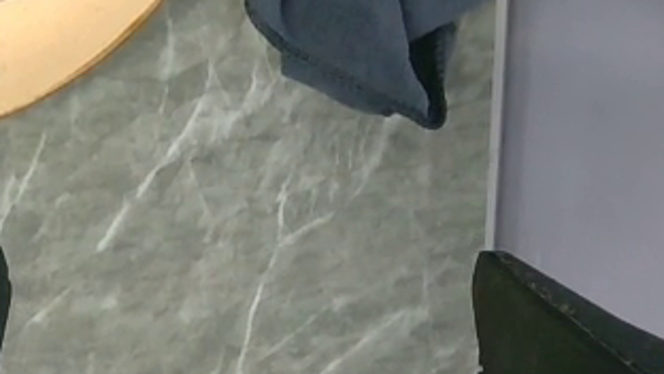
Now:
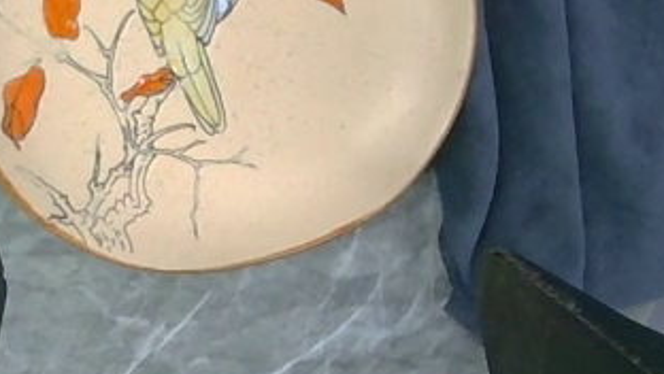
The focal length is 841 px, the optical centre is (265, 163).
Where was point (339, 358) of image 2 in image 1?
[198, 153]
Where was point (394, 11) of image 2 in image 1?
out of view
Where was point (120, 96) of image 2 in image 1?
out of view
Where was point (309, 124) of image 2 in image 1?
out of view
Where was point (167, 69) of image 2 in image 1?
out of view
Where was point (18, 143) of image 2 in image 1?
out of view
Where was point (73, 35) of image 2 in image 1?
out of view
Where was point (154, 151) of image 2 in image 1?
out of view
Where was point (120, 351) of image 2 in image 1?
out of view
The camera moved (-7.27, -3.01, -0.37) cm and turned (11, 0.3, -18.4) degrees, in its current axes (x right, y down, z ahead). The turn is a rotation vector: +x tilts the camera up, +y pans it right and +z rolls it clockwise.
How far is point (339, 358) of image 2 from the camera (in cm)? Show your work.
In image 1: (198, 153)
Lens distortion: small
Corrected for the turn = (198, 153) rotated by (-11, -0.3, 18.4) degrees = (173, 291)
Parallax in x = 173 − 339 = -166 px
Pixels from centre = 173 − 265 = -92 px
Depth = (focal length × move right − pixels from centre × move ahead) ÷ parallax = (841 × (-7.27) − (-92) × (-0.37)) ÷ (-166) = (-6114.07 − 34.04) ÷ (-166) = -6148.11 ÷ (-166) = 37.0 cm
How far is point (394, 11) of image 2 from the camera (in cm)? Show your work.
In image 1: out of view, so can't triangulate
Depth ≈ 32.8 cm
